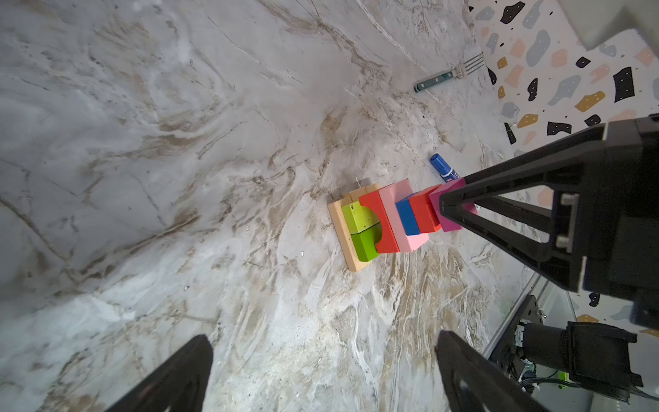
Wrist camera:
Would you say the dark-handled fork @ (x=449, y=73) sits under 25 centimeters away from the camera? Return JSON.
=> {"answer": false}
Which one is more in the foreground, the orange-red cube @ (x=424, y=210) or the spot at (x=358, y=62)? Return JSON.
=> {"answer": "orange-red cube @ (x=424, y=210)"}
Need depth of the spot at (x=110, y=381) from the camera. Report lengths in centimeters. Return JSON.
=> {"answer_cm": 15.5}
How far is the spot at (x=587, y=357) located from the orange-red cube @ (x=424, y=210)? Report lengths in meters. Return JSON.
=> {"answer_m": 0.395}
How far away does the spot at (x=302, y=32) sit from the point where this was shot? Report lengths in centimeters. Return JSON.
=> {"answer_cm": 27.7}
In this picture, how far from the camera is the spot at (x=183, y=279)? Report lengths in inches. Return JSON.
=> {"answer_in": 7.2}
